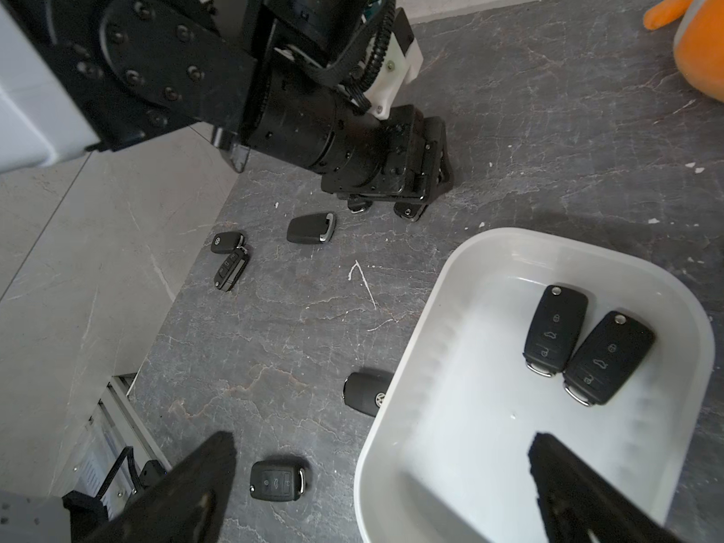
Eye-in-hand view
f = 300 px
the white rounded plastic storage box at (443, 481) alignment move from the gripper axis (cm; use signs: + is right and down)	4.7, 17.5
fingertip approach offset of the black car key at (609, 355) (cm)	11.0
lateral move to align with the black car key at (609, 355) (cm; use signs: + is right)	16.0
gripper advance needed to reach the white rounded plastic storage box (cm)	9.4
